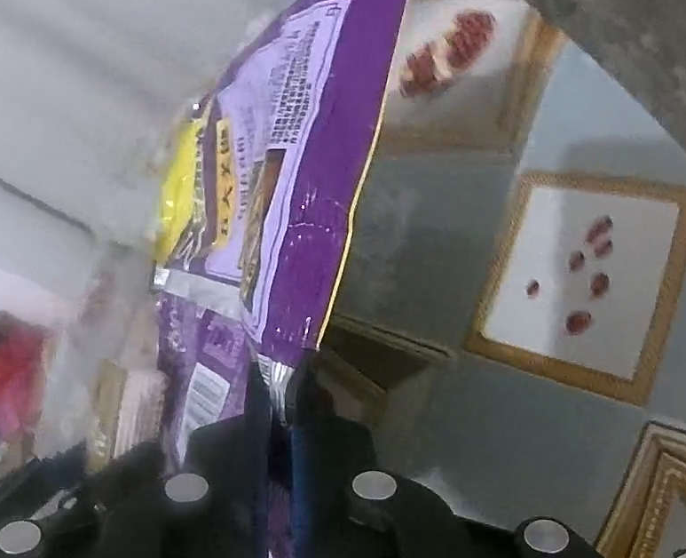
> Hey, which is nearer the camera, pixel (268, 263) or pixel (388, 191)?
pixel (268, 263)
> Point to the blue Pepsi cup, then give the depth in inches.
This photo doesn't show any blue Pepsi cup.
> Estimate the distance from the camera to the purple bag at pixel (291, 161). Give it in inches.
5.0 inches
